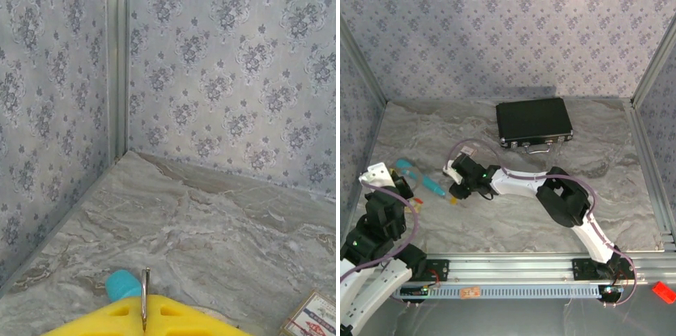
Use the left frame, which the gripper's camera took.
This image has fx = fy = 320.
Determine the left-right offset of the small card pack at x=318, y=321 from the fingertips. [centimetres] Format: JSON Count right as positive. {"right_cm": 21.9}
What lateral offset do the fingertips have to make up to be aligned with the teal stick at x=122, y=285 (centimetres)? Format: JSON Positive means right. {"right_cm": -2.4}
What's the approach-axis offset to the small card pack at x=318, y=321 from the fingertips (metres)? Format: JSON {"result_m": 0.218}
